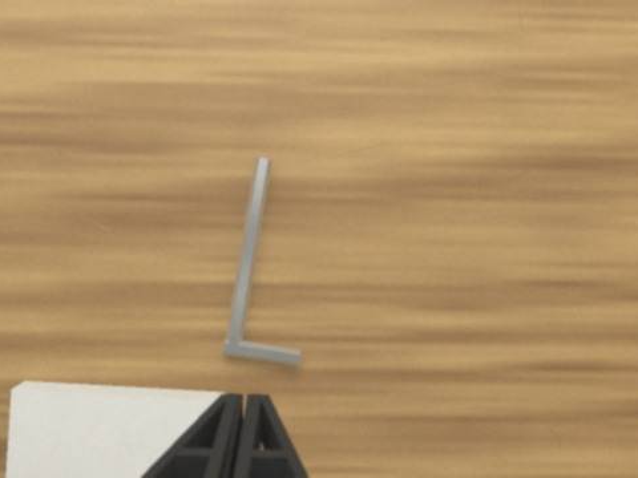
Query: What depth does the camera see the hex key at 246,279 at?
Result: The camera is 7.0in from the hex key at 246,279.
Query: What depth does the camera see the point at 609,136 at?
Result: The camera is 7.3in from the point at 609,136.
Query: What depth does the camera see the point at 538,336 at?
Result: The camera is 7.3in from the point at 538,336.
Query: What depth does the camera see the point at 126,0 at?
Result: The camera is 7.0in from the point at 126,0.
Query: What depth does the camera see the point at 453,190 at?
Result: The camera is 7.2in from the point at 453,190.
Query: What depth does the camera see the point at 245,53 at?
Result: The camera is 7.1in from the point at 245,53.
